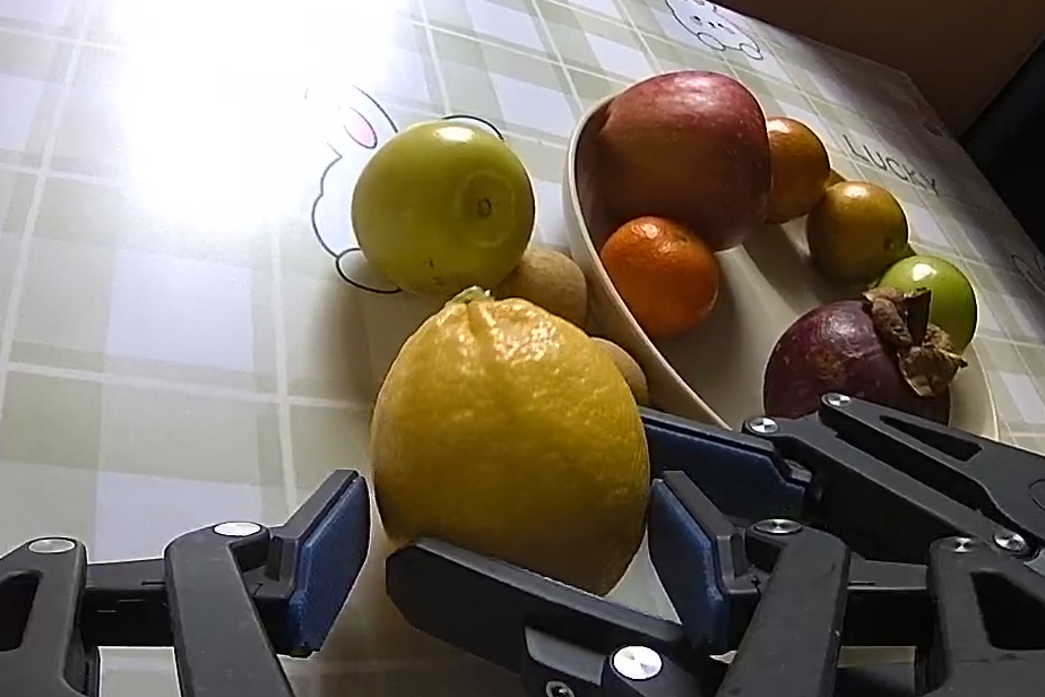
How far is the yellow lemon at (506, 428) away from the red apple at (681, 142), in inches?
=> 5.9 inches
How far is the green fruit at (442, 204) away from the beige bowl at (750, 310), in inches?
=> 5.6 inches
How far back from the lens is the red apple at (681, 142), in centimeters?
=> 26.0 centimeters
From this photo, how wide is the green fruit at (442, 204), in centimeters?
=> 4.7 centimeters
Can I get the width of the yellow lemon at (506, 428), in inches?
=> 1.9 inches
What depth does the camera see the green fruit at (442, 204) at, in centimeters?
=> 20.4 centimeters
